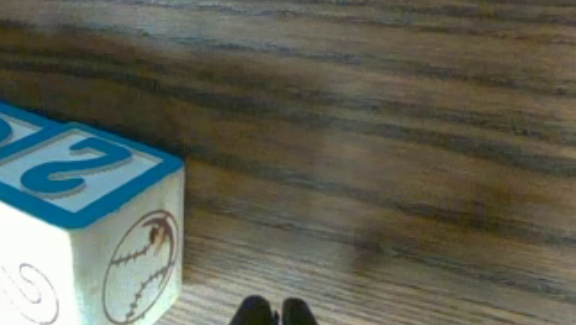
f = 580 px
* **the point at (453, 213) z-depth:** 8.9 cm
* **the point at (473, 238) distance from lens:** 9.0 cm
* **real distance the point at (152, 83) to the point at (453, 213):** 5.8 cm
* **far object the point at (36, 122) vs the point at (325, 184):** the point at (36, 122)
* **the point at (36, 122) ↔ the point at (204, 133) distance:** 4.0 cm
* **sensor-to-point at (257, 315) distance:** 8.6 cm
